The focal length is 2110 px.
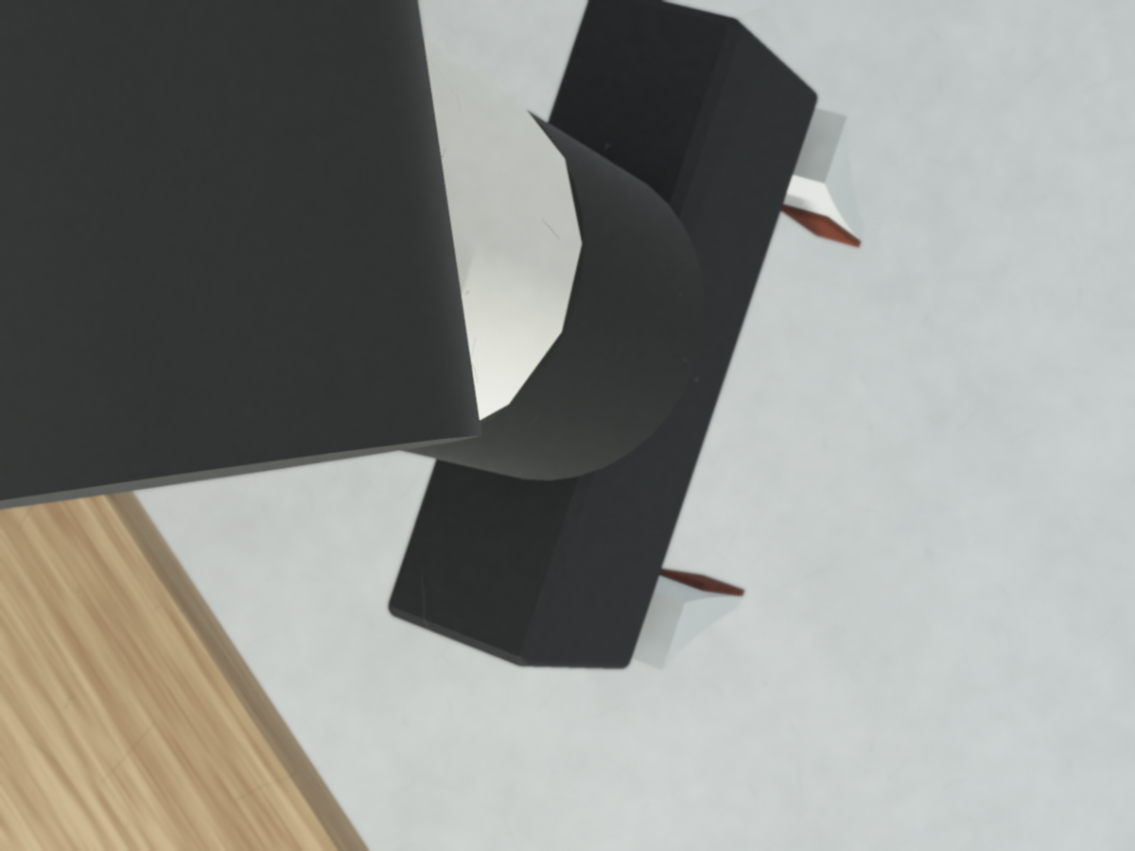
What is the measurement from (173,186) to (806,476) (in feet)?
3.969

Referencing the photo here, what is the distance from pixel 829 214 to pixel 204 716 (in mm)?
228

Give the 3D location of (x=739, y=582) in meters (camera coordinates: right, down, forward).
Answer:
(0.113, 0.104, 1.392)

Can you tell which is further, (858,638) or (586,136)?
(858,638)

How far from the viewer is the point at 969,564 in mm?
1393

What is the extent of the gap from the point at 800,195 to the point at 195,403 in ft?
0.780

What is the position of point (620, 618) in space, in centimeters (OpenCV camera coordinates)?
(1.0, 3.4, 37.7)

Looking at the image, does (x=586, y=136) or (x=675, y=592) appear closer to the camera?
(x=586, y=136)

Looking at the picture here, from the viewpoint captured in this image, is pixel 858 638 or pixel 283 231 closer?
pixel 283 231

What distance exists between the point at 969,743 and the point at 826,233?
39.06 inches

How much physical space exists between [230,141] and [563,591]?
0.159 m

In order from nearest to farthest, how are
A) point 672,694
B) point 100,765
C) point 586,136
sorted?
point 586,136
point 100,765
point 672,694

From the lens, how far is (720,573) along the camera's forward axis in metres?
1.392

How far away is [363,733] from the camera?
54.76 inches

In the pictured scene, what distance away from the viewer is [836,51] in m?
1.397

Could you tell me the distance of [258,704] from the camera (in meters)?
0.567

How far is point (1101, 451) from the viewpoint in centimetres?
139.4

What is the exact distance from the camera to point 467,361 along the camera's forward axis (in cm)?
23.2

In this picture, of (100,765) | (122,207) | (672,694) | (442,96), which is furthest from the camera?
(672,694)

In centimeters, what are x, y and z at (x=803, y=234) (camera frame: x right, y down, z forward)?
(15.6, -12.6, 139.6)

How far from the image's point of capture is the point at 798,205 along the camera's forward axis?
43.7 centimetres

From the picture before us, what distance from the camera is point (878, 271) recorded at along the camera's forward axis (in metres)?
1.395

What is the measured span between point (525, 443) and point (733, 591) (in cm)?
15.5
